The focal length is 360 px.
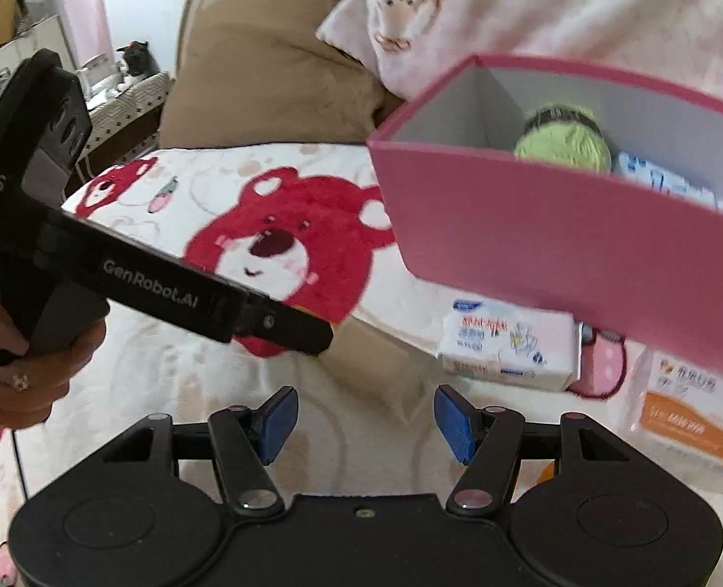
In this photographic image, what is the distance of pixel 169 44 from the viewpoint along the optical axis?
3.052 ft

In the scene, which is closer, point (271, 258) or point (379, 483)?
point (379, 483)

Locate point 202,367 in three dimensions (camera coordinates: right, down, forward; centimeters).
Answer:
(-11.5, 5.2, 24.3)

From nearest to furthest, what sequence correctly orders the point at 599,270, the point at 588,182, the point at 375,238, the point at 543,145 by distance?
the point at 588,182 → the point at 599,270 → the point at 543,145 → the point at 375,238

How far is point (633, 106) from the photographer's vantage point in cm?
21.7

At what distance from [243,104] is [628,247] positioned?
0.53 meters

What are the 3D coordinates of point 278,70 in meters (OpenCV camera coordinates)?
(-0.116, -0.311, 0.428)

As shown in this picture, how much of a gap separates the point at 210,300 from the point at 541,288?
0.17 m

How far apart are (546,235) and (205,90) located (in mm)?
612

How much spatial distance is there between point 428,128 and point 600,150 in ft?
0.42

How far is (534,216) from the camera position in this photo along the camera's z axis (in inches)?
6.31

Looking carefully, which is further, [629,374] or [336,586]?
[629,374]

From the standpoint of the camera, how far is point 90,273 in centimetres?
8.9

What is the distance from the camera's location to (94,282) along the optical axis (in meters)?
0.09

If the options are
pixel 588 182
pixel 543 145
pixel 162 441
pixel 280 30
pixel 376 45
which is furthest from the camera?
pixel 280 30

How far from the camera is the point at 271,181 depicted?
1.337 feet

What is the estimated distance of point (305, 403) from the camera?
21.1 centimetres

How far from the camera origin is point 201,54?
533 mm

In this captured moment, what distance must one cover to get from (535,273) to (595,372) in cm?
6.8

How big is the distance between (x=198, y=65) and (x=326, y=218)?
500 millimetres

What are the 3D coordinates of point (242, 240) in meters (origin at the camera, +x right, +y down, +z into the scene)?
(-0.116, -0.053, 0.340)

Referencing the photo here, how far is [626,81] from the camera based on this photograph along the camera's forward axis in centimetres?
20.5

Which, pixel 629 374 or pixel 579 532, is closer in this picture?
pixel 579 532
